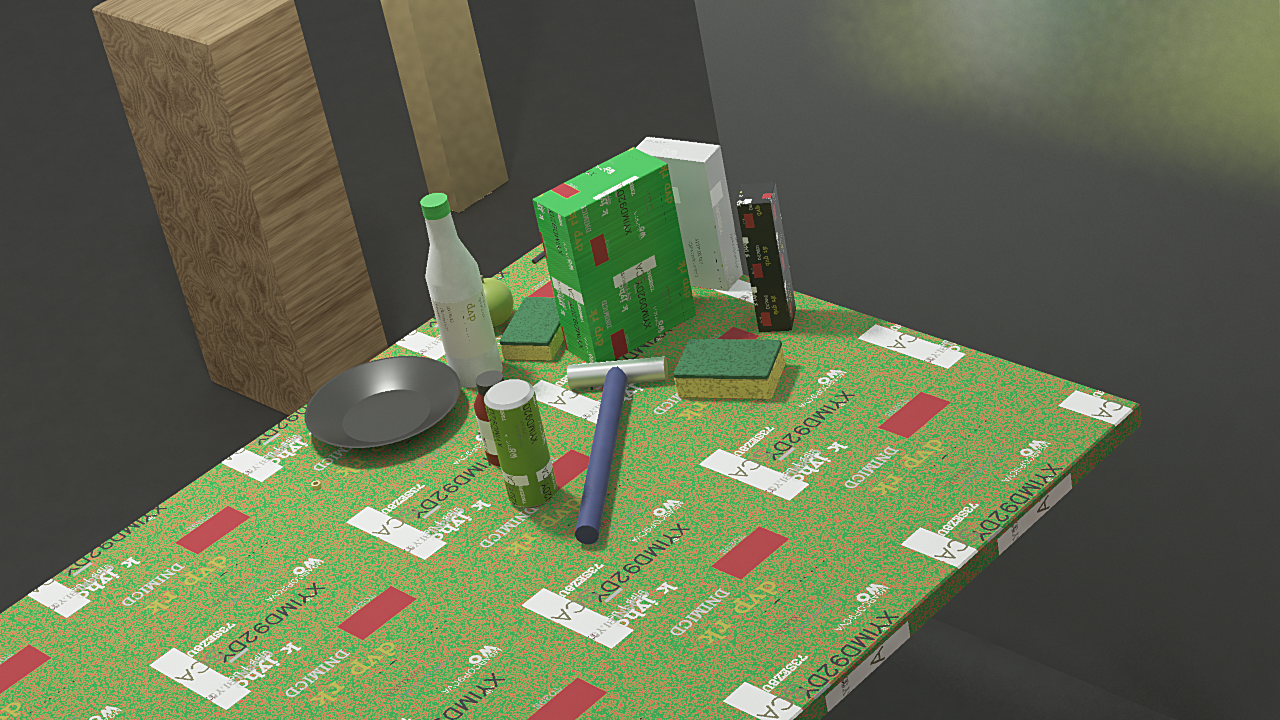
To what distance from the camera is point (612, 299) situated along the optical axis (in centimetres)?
280.5

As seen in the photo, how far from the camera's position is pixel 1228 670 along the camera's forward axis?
3149mm

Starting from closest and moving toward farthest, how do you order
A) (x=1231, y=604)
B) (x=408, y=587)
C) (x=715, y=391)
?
(x=408, y=587), (x=715, y=391), (x=1231, y=604)

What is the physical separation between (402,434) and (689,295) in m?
0.369

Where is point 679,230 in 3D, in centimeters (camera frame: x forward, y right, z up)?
(282.9, 4.5, 14.7)

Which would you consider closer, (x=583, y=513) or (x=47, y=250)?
(x=583, y=513)

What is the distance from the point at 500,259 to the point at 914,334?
6.198ft

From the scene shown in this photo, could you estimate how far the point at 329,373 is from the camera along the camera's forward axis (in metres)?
4.170

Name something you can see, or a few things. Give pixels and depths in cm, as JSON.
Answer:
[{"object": "bottle", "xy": [458, 297], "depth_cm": 277.9}, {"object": "box", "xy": [701, 210], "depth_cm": 287.1}]

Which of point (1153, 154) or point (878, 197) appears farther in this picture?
point (878, 197)

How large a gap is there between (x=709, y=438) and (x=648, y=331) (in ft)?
0.723

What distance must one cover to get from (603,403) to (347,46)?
289.8cm

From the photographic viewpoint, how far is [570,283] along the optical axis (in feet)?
9.141

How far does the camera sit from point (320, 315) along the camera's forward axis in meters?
4.120

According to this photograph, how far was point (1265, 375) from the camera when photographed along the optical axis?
2846 mm

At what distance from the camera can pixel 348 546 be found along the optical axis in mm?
2629

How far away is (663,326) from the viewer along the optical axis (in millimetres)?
2867

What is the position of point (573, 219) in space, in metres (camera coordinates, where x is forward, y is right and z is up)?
(2.730, -0.073, 0.154)
